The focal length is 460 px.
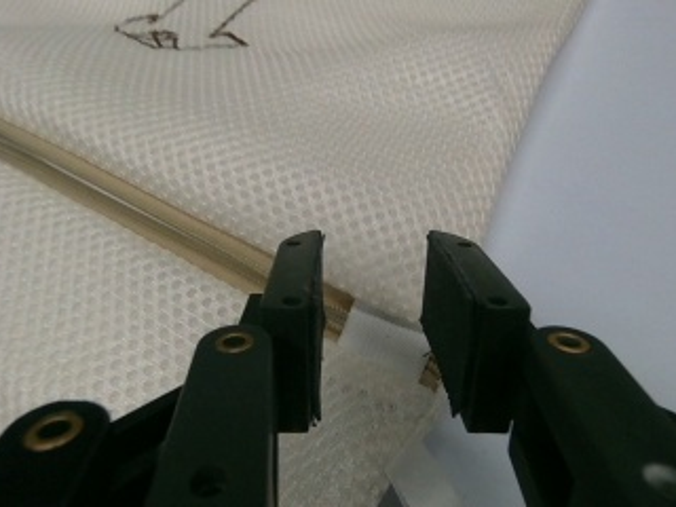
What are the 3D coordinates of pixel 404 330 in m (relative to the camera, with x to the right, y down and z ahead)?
(0.017, 0.019, 0.115)

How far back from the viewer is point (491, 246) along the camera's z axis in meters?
0.150

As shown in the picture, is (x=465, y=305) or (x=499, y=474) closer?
(x=465, y=305)

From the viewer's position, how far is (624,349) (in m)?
0.133

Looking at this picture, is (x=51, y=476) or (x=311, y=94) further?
(x=311, y=94)

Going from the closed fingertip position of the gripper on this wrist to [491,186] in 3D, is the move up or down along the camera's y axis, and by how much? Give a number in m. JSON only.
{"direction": "up", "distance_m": 0.029}

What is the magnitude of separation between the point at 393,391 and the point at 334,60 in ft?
0.472

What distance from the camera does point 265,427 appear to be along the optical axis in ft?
0.174

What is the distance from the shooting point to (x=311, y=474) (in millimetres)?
96

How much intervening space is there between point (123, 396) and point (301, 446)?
0.148ft

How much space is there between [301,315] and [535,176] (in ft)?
0.411

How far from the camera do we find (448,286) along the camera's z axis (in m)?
0.086

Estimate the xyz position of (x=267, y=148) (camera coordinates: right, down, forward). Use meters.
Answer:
(-0.023, -0.033, 0.146)

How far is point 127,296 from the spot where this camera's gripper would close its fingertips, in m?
0.070

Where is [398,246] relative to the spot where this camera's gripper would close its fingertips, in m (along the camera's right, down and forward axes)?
(0.008, -0.008, 0.010)

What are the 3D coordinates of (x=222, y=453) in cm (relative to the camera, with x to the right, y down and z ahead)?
(-1.2, 2.2, 4.9)

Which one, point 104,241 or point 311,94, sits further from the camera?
point 311,94

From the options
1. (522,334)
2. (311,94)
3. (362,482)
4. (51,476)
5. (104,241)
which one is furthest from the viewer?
(311,94)

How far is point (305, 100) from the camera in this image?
0.579 feet

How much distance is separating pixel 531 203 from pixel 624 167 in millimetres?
41

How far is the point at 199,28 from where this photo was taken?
213mm

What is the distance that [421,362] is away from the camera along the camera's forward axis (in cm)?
11.1

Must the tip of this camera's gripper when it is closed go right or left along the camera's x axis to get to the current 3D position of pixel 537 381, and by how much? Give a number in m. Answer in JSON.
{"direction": "right", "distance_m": 0.020}

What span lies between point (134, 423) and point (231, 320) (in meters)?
0.057

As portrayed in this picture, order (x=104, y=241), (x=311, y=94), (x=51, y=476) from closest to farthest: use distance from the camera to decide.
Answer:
(x=51, y=476) < (x=104, y=241) < (x=311, y=94)

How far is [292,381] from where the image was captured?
0.075 meters
